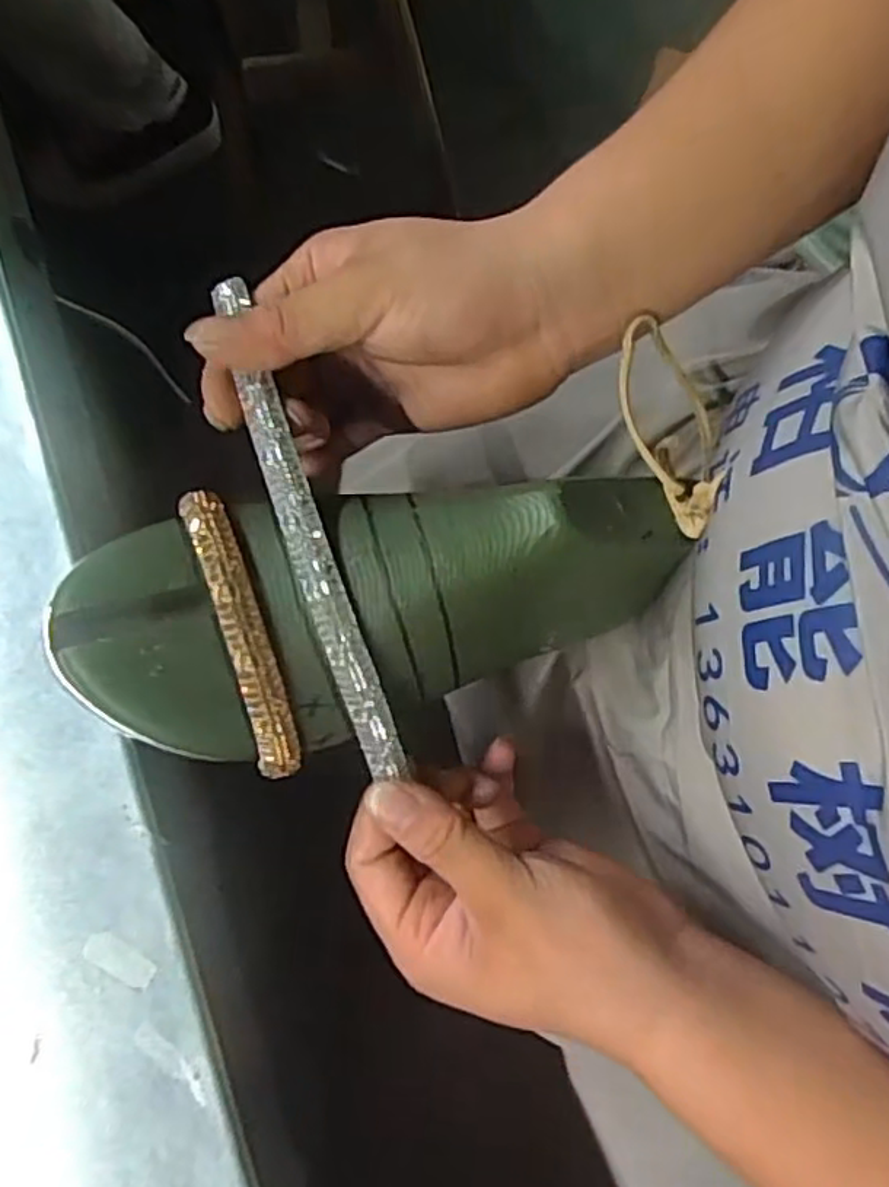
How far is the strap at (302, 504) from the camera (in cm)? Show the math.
Edge pixels: (219, 281), (388, 780)
Physical size ≈ 17.7 cm
Size in the image = √((388 - 219)² + (780 - 281)²) = 527 px
Focal length ≈ 850 px
Depth = focal length × physical size / size in the image = 850 × 17.7 / 527 = 28.5 cm
